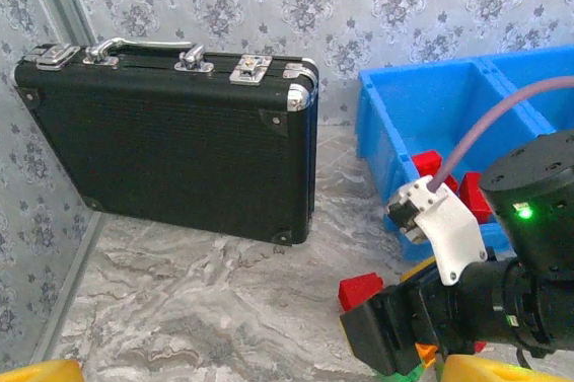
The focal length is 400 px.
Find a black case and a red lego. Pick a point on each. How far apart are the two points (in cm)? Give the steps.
Black case: at (169, 133), depth ≈ 37.6 cm
Red lego: at (356, 290), depth ≈ 40.0 cm
Difference across the image ≈ 23.7 cm
Depth difference = 40.0 − 37.6 = 2.4 cm
Distance = √(difference across the image² + depth difference²) = √(23.7² + 2.4²) = 23.8 cm
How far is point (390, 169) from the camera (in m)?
0.419
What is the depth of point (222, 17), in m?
0.528
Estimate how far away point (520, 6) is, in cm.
49.4
